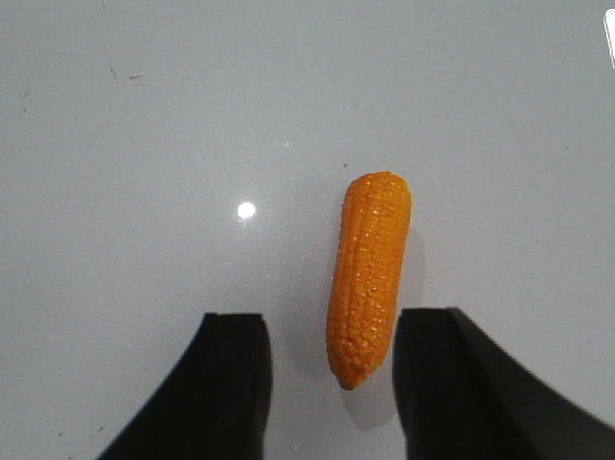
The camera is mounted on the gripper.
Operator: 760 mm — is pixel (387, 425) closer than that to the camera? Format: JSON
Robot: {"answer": true}
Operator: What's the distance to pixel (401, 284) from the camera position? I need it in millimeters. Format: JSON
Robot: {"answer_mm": 352}
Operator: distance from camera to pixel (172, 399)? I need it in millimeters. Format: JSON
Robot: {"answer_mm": 87}
